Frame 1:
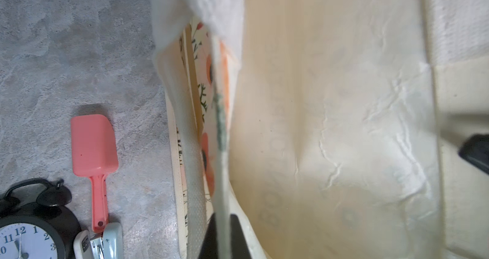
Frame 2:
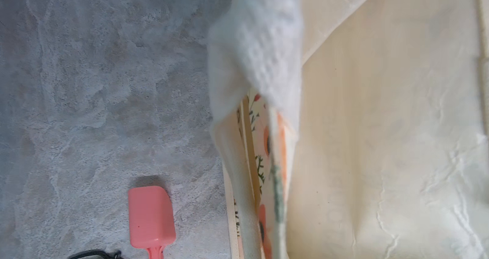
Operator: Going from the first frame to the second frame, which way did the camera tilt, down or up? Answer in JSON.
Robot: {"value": "up"}
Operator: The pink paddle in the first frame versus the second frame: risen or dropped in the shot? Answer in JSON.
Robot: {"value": "risen"}
